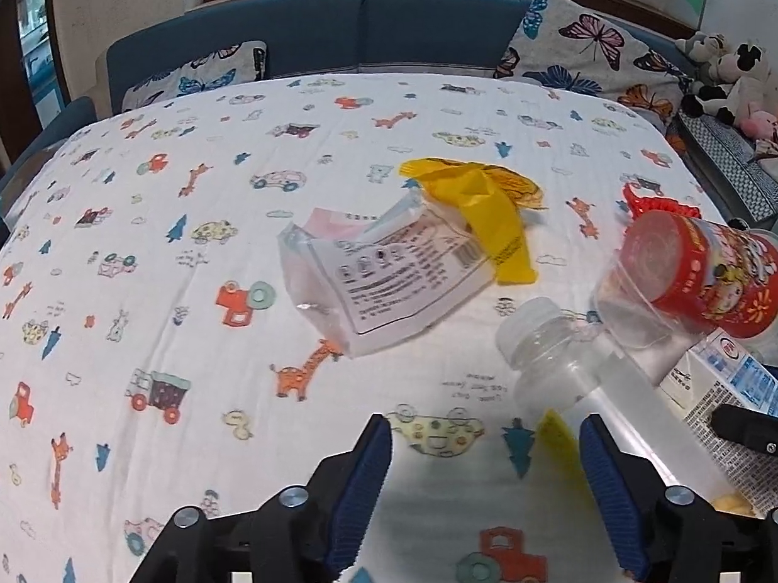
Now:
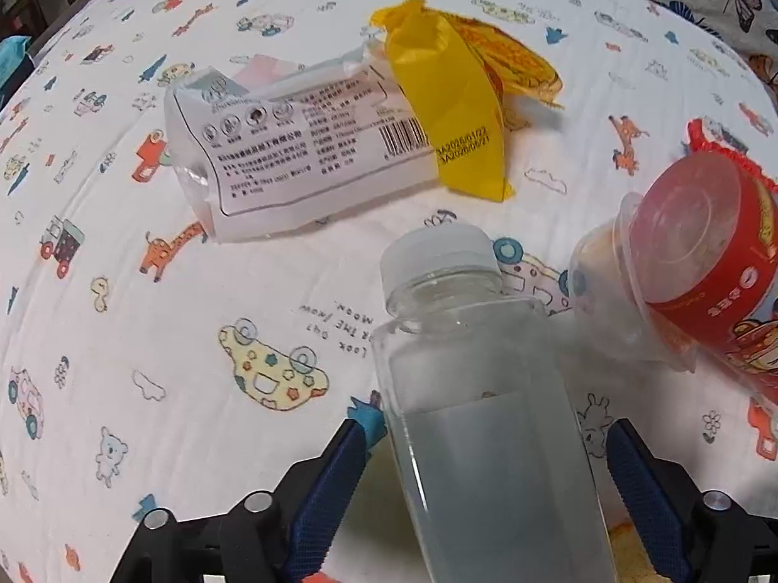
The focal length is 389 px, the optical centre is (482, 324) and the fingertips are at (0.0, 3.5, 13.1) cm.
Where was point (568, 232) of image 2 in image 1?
[580, 287]
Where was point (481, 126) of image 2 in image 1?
[516, 237]
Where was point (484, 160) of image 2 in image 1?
[520, 258]
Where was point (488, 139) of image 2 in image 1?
[520, 244]
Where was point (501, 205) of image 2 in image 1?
[535, 284]
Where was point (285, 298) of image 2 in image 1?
[427, 381]
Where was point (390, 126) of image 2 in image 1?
[457, 249]
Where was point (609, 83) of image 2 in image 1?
[554, 175]
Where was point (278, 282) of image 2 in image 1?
[416, 373]
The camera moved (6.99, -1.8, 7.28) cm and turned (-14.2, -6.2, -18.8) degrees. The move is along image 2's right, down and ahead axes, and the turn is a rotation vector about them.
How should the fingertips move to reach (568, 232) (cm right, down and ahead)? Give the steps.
In image 1: (580, 287)
Lens distortion: small
With the camera's turn undone = (580, 287) rotated by (14.2, 6.2, 18.8) degrees = (655, 228)
Parallax in x = 655 − 568 = 87 px
Pixels from centre = 655 − 482 = 173 px
Depth = (focal length × move right − pixels from centre × move ahead) / parallax = (389 × 6.99 − 173 × 7.28) / 87 = (2719.11 − 1259.44) / 87 = 1459.67 / 87 = 16.8 cm
Right of the camera ≈ 3.9 cm
Down from the camera ≈ -4.1 cm
Offset = (right, down, depth) − fingertips = (3.9, -4.1, 16.8) − (0.0, 3.5, 13.1) = (3.9, -7.6, 3.7) cm
Between the fingers? no
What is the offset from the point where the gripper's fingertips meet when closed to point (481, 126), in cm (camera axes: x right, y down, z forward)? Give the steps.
In image 1: (516, 237)
Lens distortion: large, but it has little effect on this depth
With the camera's turn undone = (516, 237) rotated by (14.2, 6.2, 18.8) degrees = (610, 152)
Parallax in x = 610 − 481 = 129 px
Pixels from centre = 610 − 482 = 128 px
Depth = (focal length × move right − pixels from centre × move ahead) / parallax = (389 × 6.99 − 128 × 7.28) / 129 = (2719.11 − 931.84) / 129 = 1787.27 / 129 = 13.9 cm
Right of the camera ≈ -0.1 cm
Down from the camera ≈ -7.8 cm
Offset = (right, down, depth) − fingertips = (-0.1, -7.8, 13.9) − (0.0, 3.5, 13.1) = (-0.1, -11.3, 0.8) cm
Between the fingers? no
